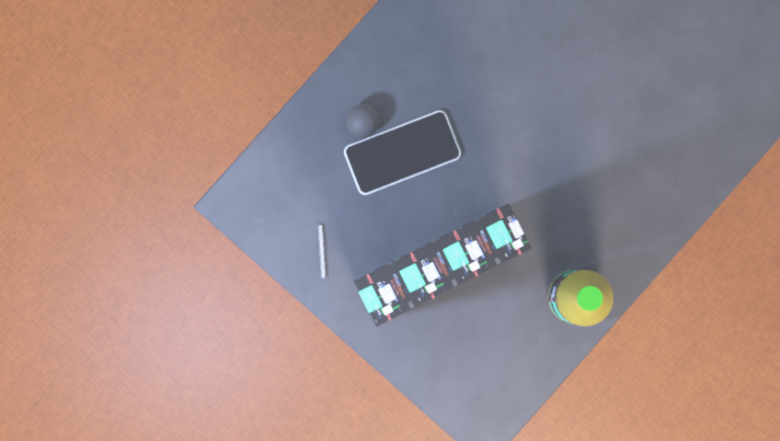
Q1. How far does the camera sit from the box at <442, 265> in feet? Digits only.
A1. 6.6

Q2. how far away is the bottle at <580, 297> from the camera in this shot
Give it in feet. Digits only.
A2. 7.0

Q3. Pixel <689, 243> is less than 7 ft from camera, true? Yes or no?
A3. No.

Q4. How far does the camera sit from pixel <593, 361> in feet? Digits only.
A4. 10.6

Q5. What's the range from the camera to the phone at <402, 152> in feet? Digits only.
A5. 7.6

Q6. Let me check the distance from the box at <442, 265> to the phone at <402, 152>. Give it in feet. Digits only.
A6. 1.0

